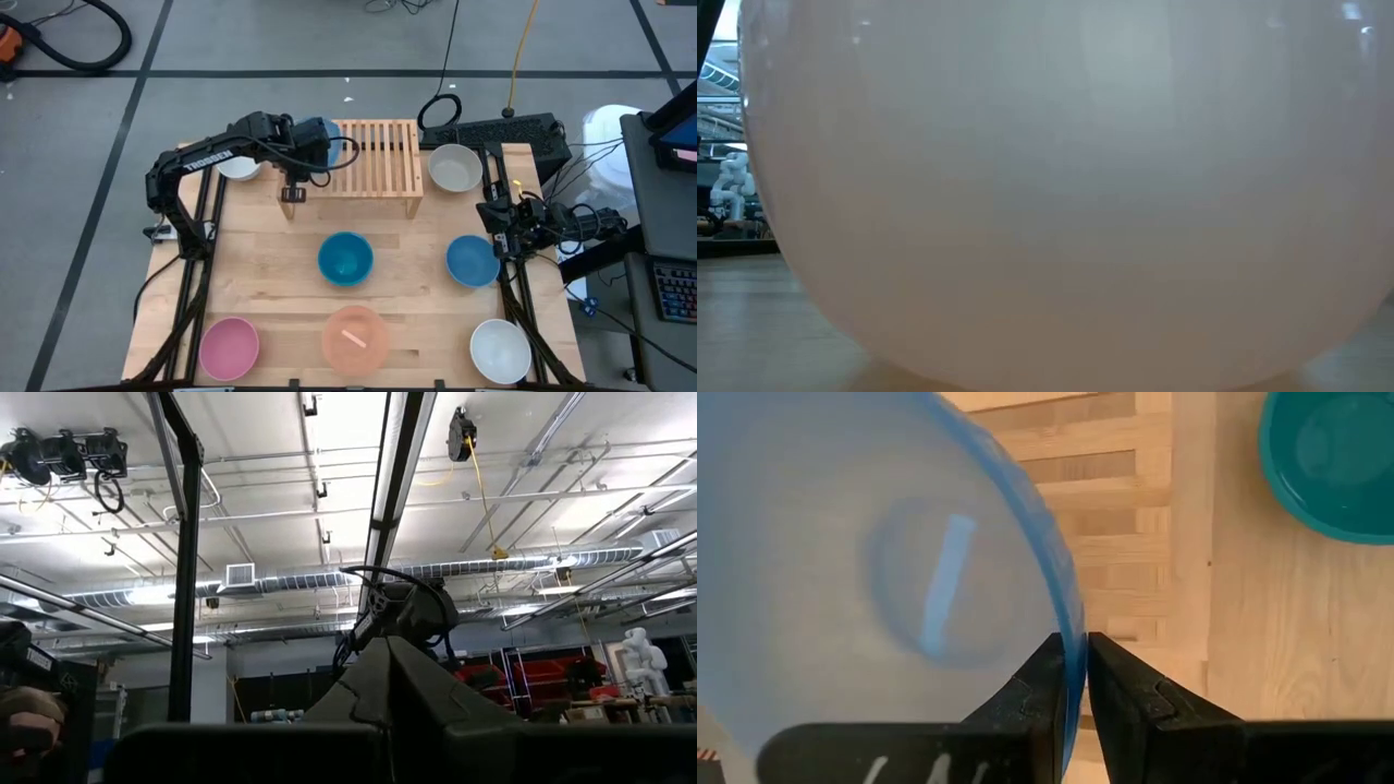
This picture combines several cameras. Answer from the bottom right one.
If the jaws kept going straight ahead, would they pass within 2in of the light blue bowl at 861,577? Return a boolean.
False
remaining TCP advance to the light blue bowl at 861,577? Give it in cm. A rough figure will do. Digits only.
6
